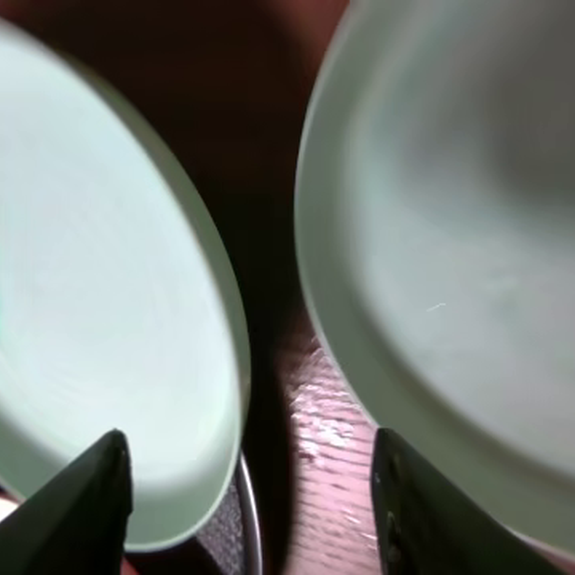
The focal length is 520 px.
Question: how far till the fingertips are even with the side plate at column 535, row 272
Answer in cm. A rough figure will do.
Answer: Around 6 cm

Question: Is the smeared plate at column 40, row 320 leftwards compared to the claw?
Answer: Yes

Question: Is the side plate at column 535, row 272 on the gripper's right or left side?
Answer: Right

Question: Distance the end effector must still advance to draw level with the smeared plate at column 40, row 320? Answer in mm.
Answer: Around 126 mm

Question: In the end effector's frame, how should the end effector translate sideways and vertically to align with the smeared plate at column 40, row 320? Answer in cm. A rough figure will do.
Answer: 9 cm left, 4 cm down

